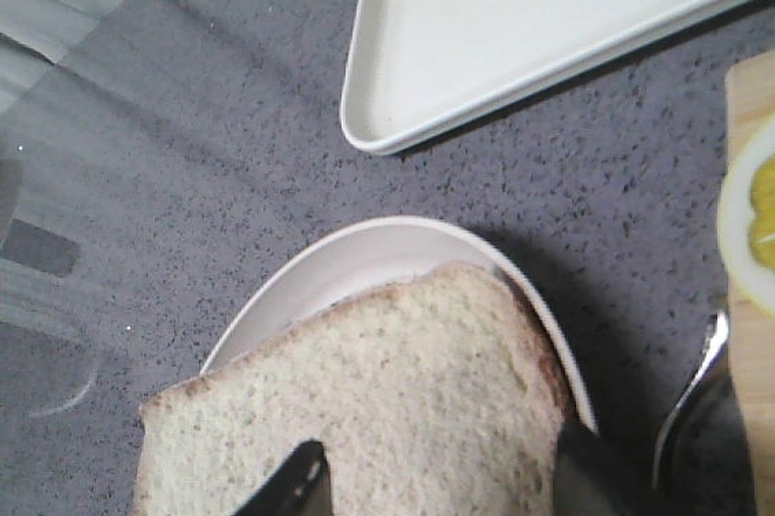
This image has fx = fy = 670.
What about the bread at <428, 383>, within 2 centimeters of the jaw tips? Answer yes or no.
no
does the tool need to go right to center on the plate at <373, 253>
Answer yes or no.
no
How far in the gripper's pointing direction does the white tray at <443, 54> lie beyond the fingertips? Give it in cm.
19.6
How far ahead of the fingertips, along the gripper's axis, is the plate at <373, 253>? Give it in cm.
12.4
